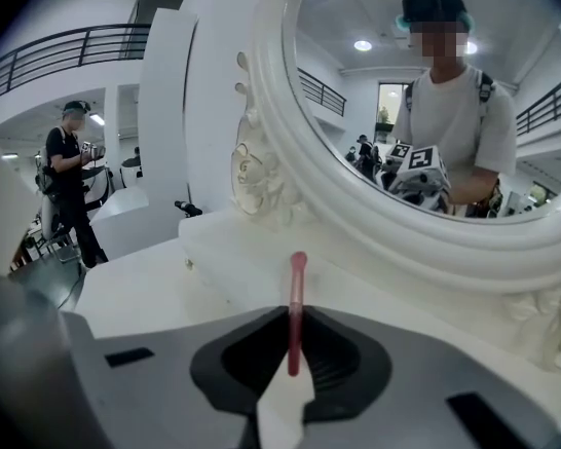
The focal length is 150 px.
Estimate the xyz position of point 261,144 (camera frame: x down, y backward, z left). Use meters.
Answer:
(-0.116, -0.213, 0.029)

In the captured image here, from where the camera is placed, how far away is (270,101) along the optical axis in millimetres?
171

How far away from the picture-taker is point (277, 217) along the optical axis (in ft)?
0.77

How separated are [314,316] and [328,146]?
0.15m

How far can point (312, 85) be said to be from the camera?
271.1 cm

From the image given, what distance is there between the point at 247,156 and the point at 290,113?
106 mm

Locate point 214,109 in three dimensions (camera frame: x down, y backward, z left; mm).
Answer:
(-339, -389, 203)

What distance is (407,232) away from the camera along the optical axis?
10.0 cm

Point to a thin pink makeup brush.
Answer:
(297,301)

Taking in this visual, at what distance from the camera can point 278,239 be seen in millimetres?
225

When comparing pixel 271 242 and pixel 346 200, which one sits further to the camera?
pixel 271 242

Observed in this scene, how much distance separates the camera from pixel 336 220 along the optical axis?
155 millimetres

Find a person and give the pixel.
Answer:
(71,185)

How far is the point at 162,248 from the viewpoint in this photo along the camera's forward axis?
350 mm

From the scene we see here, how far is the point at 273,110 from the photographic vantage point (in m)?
0.17

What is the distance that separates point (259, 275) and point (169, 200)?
0.92 metres

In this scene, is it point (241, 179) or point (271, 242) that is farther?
point (241, 179)

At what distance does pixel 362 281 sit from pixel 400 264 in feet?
0.15

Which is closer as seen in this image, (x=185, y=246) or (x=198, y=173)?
(x=185, y=246)

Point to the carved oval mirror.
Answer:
(431,98)
